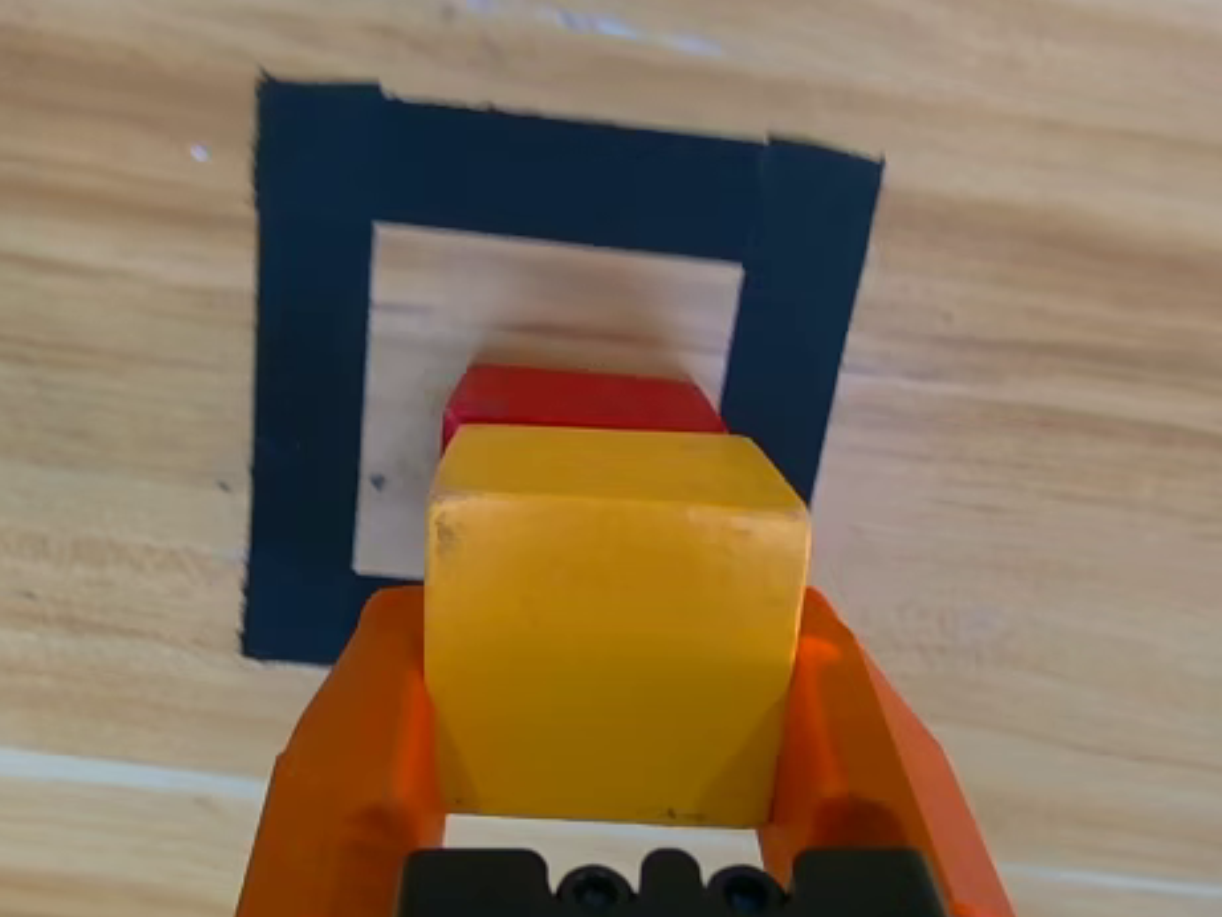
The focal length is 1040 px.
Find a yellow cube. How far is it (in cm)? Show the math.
Position in the image: (613, 571)
Endpoints: (426, 616), (796, 633)
Size in the image = √((796 - 426)² + (633 - 616)²) = 370 px
Actual size ≈ 4.2 cm
Depth = focal length · actual size / size in the image = 1040 · 4.2 / 370 = 11.8 cm
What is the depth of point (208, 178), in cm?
17.2
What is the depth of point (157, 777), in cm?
21.0
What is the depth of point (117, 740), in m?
0.207
